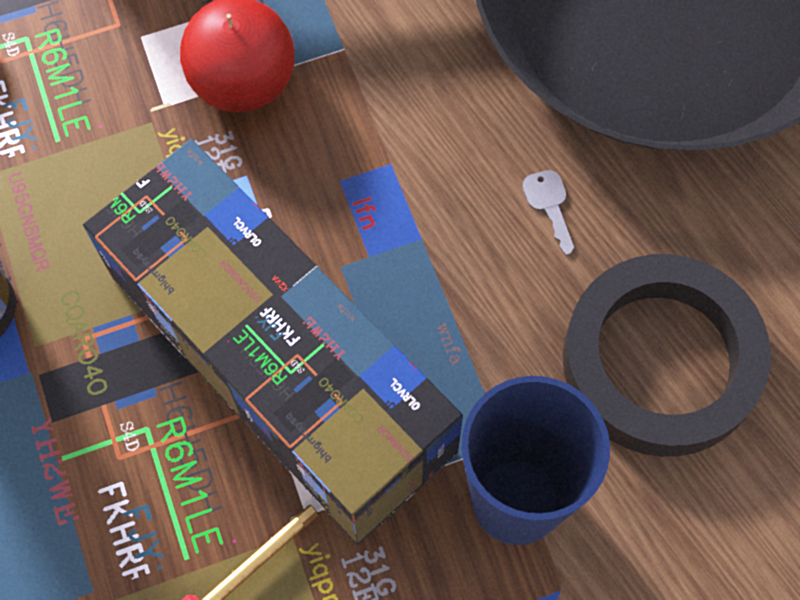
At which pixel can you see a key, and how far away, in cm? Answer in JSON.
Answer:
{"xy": [549, 203], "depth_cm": 77.3}

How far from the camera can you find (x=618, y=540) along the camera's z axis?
2.313 feet

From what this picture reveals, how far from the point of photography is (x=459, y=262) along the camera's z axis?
0.76 metres

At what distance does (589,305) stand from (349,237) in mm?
145

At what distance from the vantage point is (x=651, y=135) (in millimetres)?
787

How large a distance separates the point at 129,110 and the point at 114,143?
2.3 centimetres

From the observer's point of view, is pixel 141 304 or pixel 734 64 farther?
pixel 734 64

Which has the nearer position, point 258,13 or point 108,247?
point 108,247

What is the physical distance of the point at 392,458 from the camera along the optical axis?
25.32 inches

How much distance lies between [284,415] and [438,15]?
30.0 cm

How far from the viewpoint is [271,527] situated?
0.71 meters

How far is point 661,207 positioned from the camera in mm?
775

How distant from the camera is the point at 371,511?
661mm

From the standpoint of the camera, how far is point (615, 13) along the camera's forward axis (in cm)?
81.8

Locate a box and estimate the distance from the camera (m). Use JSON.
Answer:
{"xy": [277, 340], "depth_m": 0.665}

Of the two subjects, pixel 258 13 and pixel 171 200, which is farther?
pixel 258 13

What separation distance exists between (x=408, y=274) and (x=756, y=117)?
23.0 cm

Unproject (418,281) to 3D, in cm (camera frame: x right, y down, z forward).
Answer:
(1.1, -1.1, 75.8)

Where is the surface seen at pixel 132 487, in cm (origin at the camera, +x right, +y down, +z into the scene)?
(-14.4, 10.1, 71.7)
